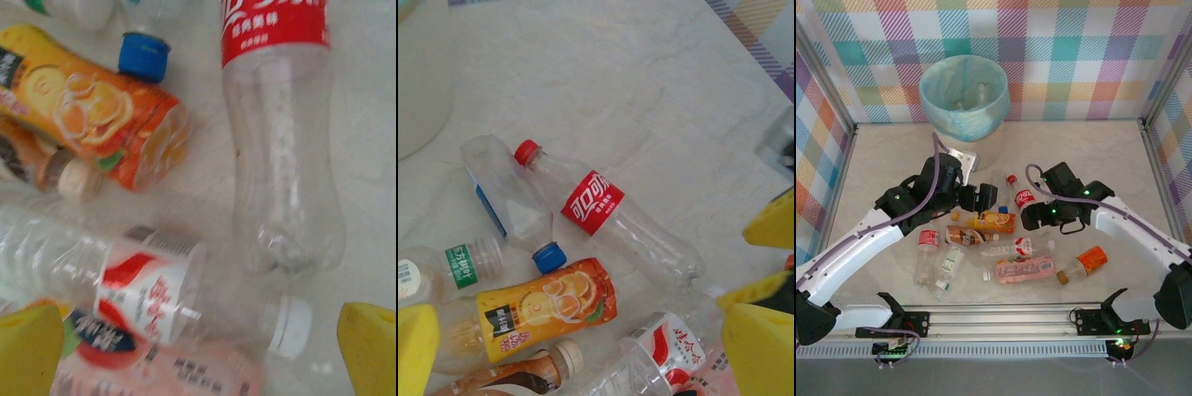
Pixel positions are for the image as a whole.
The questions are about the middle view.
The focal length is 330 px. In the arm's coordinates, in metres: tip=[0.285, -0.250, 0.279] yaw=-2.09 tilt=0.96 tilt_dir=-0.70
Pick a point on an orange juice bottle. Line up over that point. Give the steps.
Orange juice bottle: pixel (542, 310)
Going straight down, the gripper lands at: (518, 352)
Gap right in the image: about 0.016 m
Gap up in the image: about 0.034 m
Image right, in the arm's axes = (cos(yaw), sin(yaw)) = (cos(-2.09), sin(-2.09)) = (-0.496, -0.868)
Image up, in the arm's axes = (-sin(yaw), cos(yaw)) = (0.868, -0.496)
Move = gap right * image right + gap up * image up = 0.016 * (-0.496, -0.868) + 0.034 * (0.868, -0.496) = (0.022, -0.031) m
Goal = tip + move = (0.285, -0.250) + (0.022, -0.031) = (0.307, -0.281) m
Distance to move = sqrt(0.022^2 + (-0.031)^2) = 0.038 m
Lined up before moving (within 0.02 m)? 0.038 >= 0.02, so no
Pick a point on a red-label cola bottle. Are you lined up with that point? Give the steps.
Red-label cola bottle: pixel (596, 203)
Going straight down, the gripper lands at: (518, 352)
Gap right in the image: about 0.068 m
Gap up in the image: about 0.140 m
Image right, in the arm's axes = (cos(yaw), sin(yaw)) = (cos(-2.09), sin(-2.09)) = (-0.496, -0.868)
Image up, in the arm's axes = (-sin(yaw), cos(yaw)) = (0.868, -0.496)
Move = gap right * image right + gap up * image up = 0.068 * (-0.496, -0.868) + 0.140 * (0.868, -0.496) = (0.088, -0.128) m
Goal = tip + move = (0.285, -0.250) + (0.088, -0.128) = (0.373, -0.378) m
Distance to move = sqrt(0.088^2 + (-0.128)^2) = 0.155 m
Lined up (within 0.02 m)? 0.155 >= 0.02, so no
